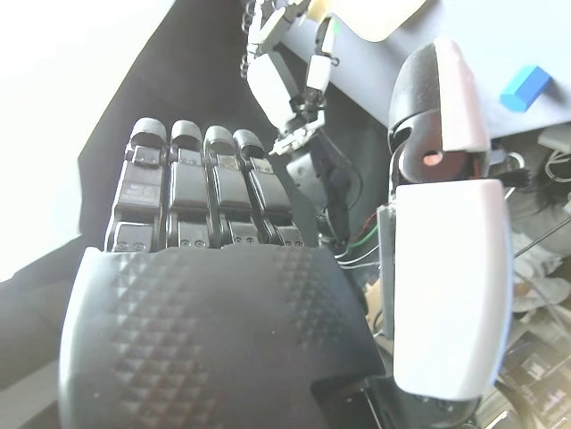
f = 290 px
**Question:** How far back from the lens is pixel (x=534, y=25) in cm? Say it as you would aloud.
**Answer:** Twenty-four centimetres.

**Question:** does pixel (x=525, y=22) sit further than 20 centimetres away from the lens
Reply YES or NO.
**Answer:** YES.

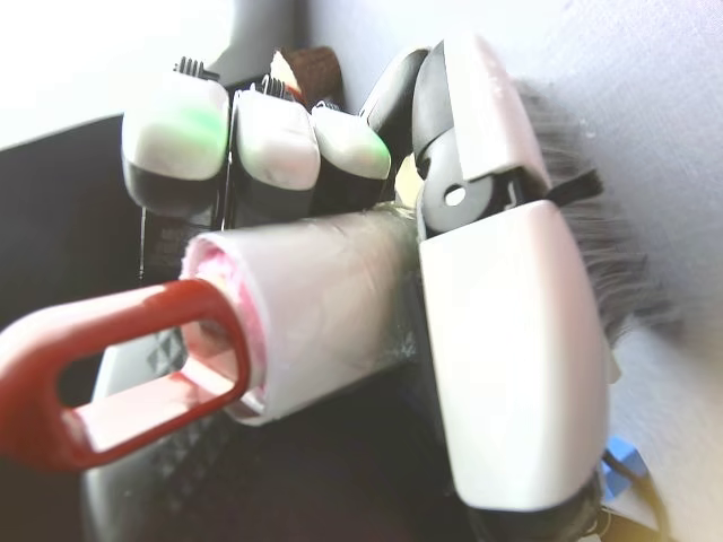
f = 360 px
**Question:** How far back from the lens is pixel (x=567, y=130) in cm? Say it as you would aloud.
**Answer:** Twenty centimetres.

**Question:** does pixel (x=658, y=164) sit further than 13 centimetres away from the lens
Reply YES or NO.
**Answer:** YES.

